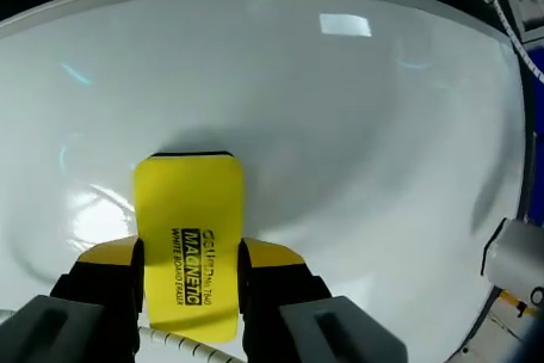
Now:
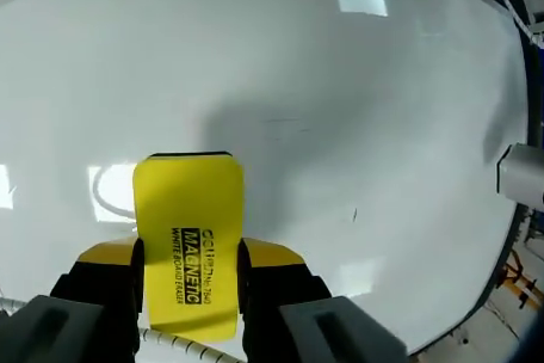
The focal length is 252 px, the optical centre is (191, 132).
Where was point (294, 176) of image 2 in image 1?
hidden
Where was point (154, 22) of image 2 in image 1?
[38, 120]
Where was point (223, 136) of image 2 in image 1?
hidden
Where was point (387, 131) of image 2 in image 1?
[333, 246]
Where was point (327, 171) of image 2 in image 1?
hidden
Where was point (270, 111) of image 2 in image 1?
hidden
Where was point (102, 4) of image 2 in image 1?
out of view
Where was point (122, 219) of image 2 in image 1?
hidden
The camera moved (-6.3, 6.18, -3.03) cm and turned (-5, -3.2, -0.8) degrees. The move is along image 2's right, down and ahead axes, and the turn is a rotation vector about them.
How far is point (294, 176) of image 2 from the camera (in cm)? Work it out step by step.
In image 1: hidden, so can't triangulate
Depth ~ 17.3 cm
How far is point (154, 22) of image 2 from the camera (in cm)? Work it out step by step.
In image 1: (38, 120)
Lens distortion: too large to triangulate
Depth ~ 17.6 cm
